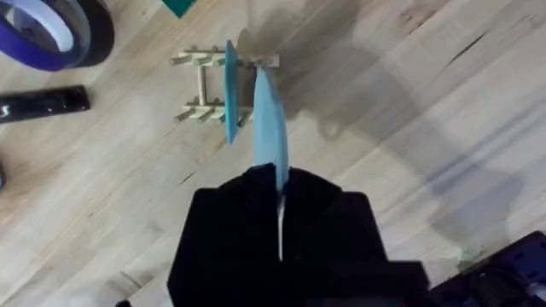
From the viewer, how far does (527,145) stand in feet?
1.326

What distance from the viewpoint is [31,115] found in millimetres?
426

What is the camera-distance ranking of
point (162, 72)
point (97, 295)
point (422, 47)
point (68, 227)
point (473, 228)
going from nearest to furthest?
point (422, 47) → point (162, 72) → point (473, 228) → point (68, 227) → point (97, 295)

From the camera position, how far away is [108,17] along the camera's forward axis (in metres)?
0.395

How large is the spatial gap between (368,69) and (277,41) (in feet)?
0.389

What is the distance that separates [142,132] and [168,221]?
14.4 cm

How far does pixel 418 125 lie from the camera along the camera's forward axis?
408 millimetres

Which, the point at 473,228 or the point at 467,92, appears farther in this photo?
the point at 473,228

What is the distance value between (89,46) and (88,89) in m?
0.084

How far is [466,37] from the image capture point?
371 millimetres

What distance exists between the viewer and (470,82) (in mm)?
386

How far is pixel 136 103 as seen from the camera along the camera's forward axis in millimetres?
430

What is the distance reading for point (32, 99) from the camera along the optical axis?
416 mm

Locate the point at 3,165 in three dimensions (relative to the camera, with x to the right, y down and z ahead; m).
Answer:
(-0.419, 0.026, 0.478)

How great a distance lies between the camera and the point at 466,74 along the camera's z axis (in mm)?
384

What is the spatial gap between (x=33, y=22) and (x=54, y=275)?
16.53 inches

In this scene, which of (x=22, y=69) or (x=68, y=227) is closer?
(x=22, y=69)

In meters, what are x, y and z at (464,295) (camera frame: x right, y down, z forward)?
(0.279, 0.218, 0.462)

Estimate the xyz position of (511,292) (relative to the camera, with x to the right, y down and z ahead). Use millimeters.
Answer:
(314, 193, 416)

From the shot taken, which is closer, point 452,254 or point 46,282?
point 452,254

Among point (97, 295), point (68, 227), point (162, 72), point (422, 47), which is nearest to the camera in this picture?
point (422, 47)

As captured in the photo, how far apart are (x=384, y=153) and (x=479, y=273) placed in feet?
0.767

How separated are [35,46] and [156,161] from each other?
0.655ft
